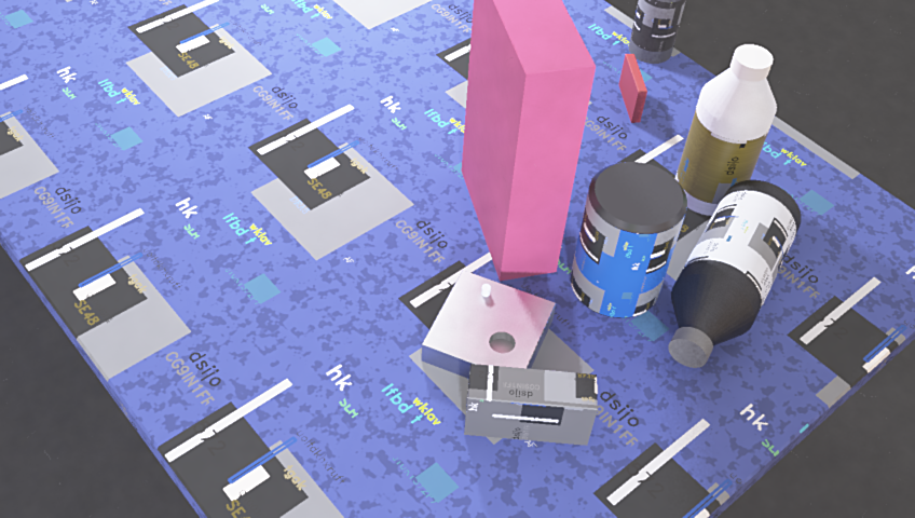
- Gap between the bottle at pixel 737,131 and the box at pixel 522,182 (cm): 13.3 centimeters
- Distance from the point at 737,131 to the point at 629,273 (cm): 15.8 centimeters
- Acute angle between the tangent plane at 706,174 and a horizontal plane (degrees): 90°
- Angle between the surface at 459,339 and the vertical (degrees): 90°
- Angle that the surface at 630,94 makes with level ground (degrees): 90°
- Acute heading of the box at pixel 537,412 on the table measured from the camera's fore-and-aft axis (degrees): 89°
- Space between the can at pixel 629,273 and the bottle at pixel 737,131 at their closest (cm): 8.1 centimeters
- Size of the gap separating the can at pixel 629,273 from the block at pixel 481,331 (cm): 2.8 centimeters
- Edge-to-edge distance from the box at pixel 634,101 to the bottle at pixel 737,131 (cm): 7.0 centimeters
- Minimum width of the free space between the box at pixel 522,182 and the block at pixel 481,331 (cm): 1.9 centimeters
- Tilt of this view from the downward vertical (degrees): 40°
